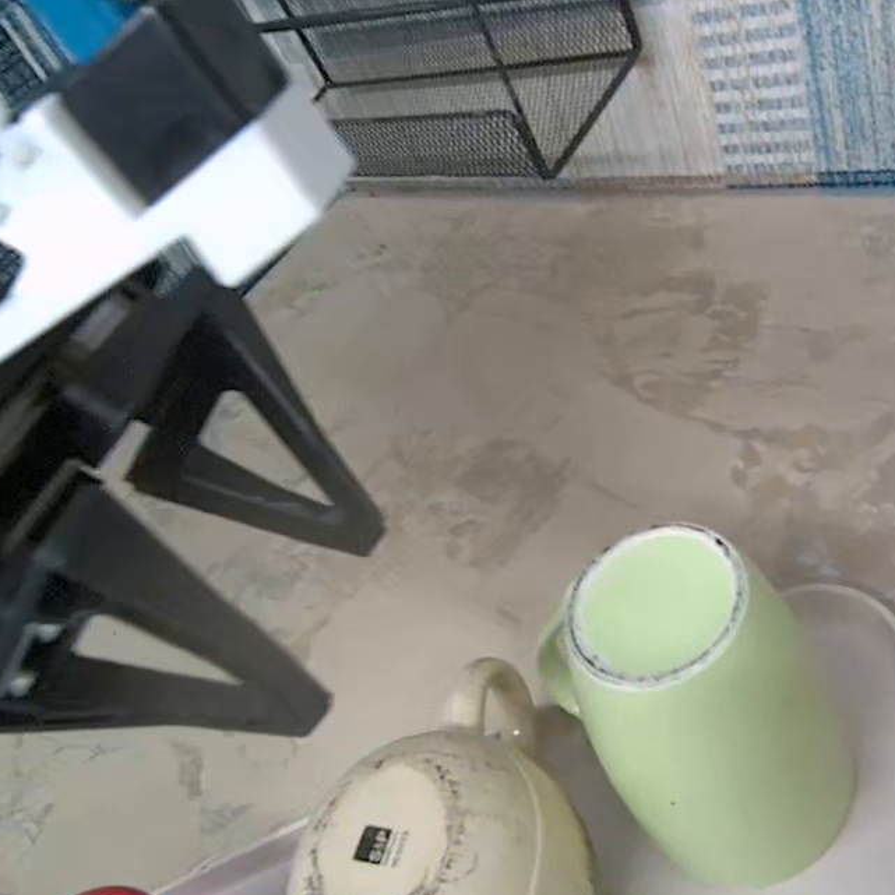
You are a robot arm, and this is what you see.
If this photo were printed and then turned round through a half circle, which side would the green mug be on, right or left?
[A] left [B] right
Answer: [A] left
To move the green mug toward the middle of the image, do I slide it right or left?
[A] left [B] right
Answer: [A] left
